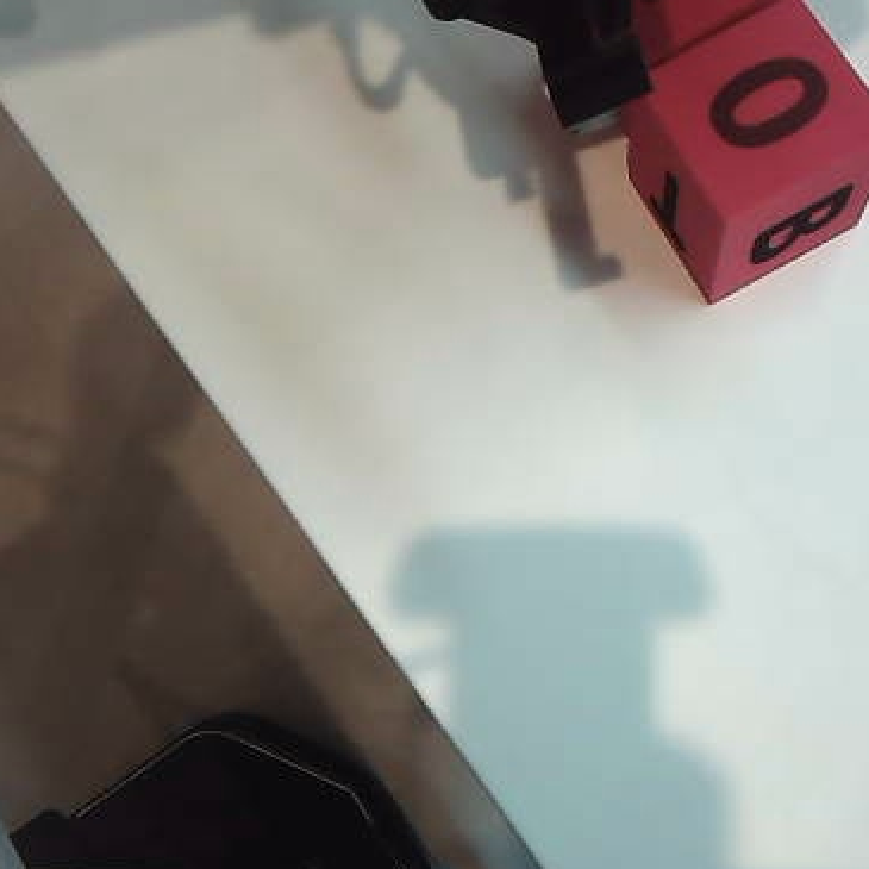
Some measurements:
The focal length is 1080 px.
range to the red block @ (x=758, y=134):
0.29 meters
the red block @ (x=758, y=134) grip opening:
0.07 meters
